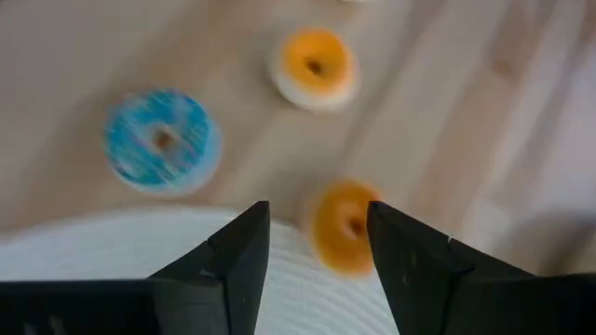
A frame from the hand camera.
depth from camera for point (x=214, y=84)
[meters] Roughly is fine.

0.16 m

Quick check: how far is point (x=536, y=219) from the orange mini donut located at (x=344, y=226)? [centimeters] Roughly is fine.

16 cm

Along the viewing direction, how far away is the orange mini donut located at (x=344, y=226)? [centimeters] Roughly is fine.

15 cm

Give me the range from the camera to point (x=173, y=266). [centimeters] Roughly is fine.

6 cm

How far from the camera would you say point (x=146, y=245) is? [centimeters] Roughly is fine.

14 cm

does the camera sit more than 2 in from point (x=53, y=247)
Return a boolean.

true

